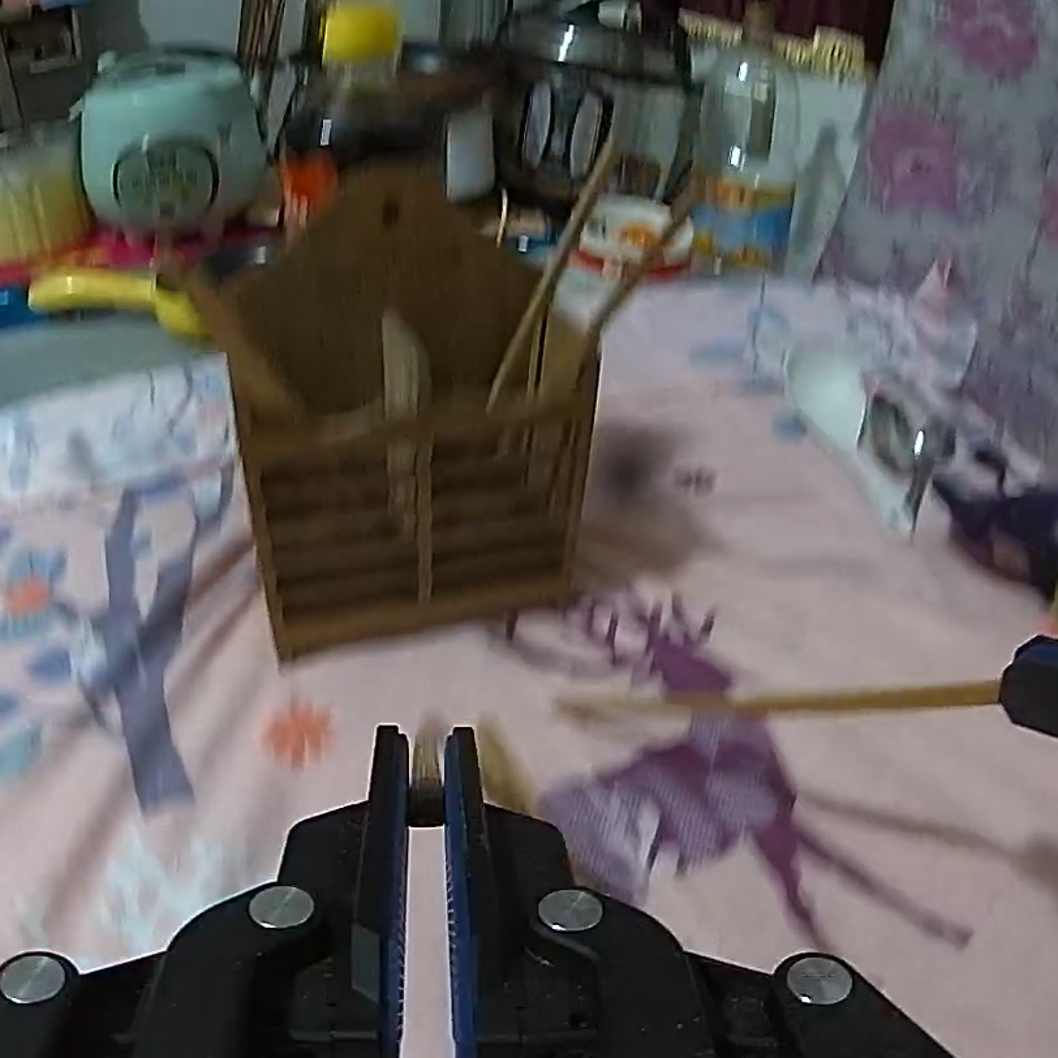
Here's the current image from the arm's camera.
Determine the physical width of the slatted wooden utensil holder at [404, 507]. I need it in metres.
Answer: It measures about 0.14 metres.
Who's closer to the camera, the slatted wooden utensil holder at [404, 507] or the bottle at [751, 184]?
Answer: The slatted wooden utensil holder is nearer.
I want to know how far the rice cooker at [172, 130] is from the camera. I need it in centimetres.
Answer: The camera is 74 centimetres from the rice cooker at [172, 130].
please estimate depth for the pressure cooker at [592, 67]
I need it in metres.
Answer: It's roughly 0.79 metres from the lens.
